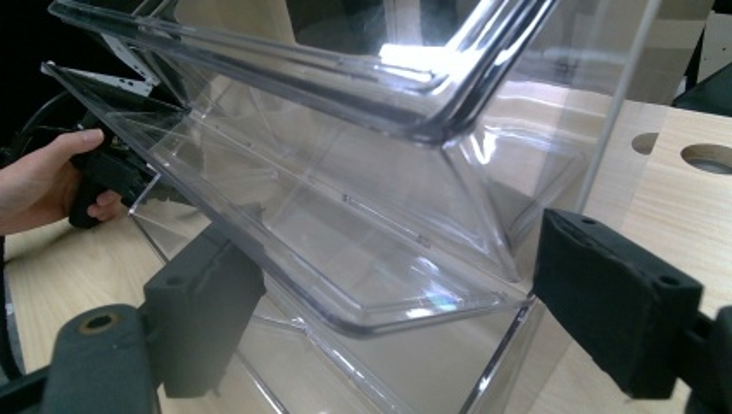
Camera-to-point at (468,352) range?
A) 0.33 meters B) 0.67 meters C) 0.24 meters D) 0.47 meters
C

Say which is more distant from the camera: the point at (31,131) or the point at (686,209).
A) the point at (686,209) B) the point at (31,131)
B

How much distance separates the camera from the point at (47,247)?
A) 0.21 meters B) 1.38 meters C) 0.74 meters D) 0.39 meters
D

How far into the scene is the point at (556,376), counting from the camera?
A) 0.22 meters B) 0.03 meters C) 0.11 meters D) 0.06 meters
A

i need the depth for the point at (161,288)
A) 0.16 meters B) 0.07 meters C) 0.04 meters D) 0.10 meters
B

the depth at the point at (365,387)?
A) 0.23 meters B) 0.13 meters
A

How far is the point at (686,209) located from the point at (47,247)?
A) 0.60 meters B) 0.84 meters C) 0.43 meters D) 0.31 meters
A

